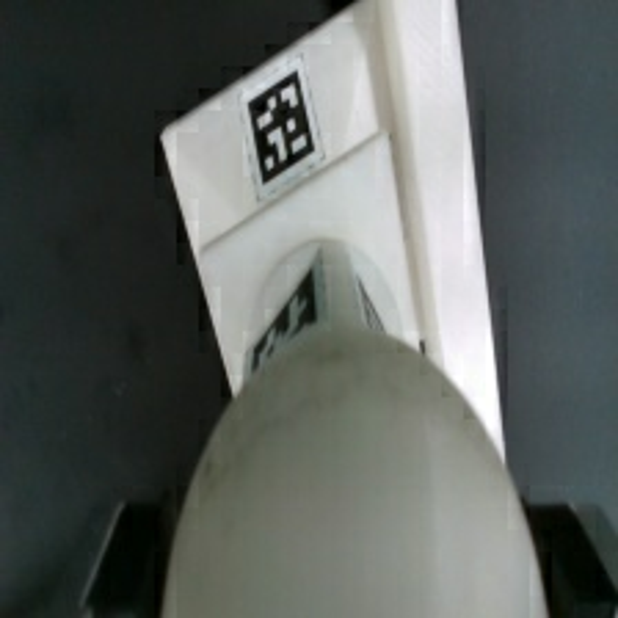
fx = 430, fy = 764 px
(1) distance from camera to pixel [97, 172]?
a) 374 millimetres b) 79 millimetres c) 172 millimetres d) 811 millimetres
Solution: c
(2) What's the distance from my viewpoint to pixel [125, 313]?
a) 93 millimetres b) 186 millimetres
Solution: b
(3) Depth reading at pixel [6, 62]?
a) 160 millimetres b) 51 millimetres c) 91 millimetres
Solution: a
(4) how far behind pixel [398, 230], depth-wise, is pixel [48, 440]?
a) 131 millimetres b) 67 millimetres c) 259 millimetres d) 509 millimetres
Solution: b
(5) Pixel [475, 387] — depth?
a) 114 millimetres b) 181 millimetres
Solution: b
